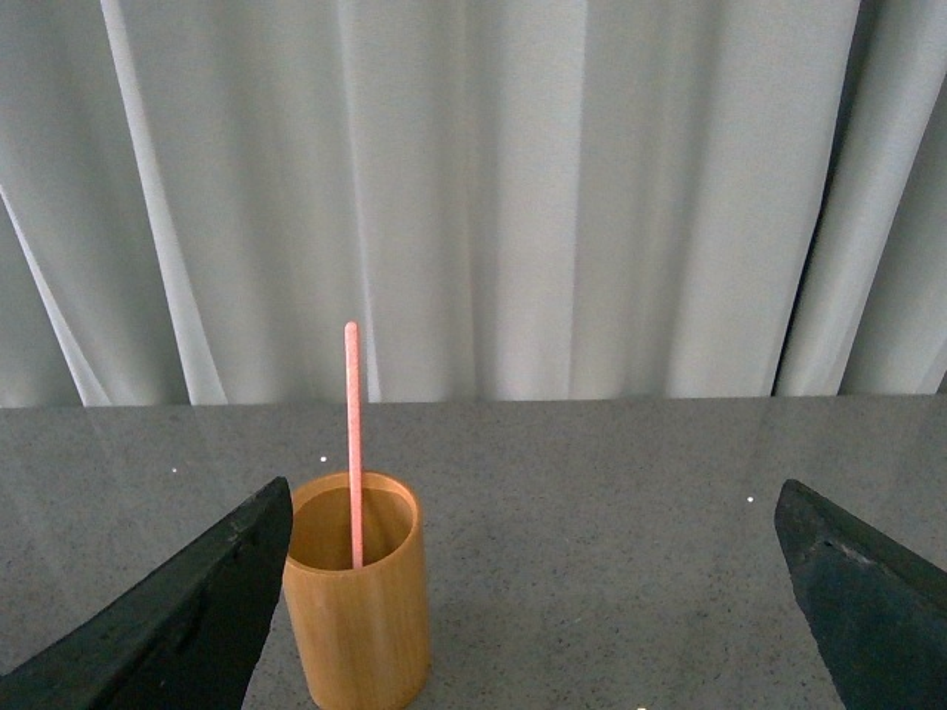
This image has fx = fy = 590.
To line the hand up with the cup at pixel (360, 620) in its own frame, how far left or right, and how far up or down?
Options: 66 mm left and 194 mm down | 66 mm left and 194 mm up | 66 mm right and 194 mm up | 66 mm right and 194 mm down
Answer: 66 mm left and 194 mm down
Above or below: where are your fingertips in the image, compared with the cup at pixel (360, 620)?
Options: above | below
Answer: above
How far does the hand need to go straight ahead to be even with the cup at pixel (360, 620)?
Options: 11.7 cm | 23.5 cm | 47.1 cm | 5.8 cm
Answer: 11.7 cm
